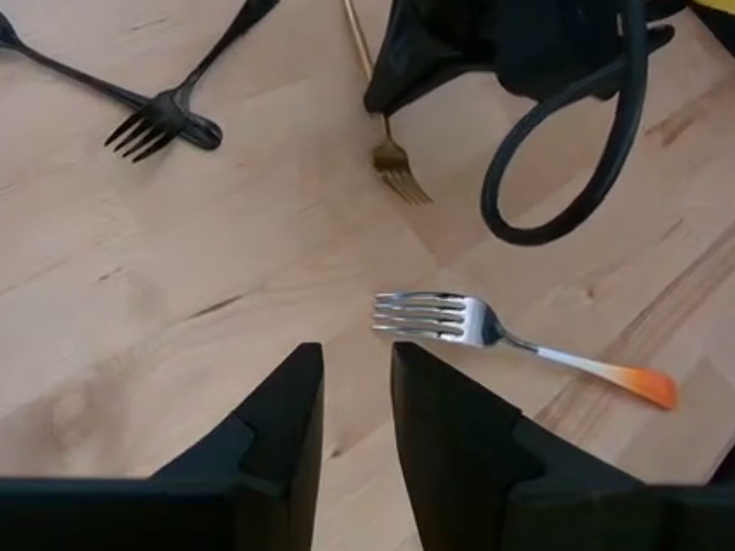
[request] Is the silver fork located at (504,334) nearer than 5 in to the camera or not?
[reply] no
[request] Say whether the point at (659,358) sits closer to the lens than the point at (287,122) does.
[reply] no
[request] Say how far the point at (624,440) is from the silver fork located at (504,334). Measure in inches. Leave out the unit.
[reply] 4.0
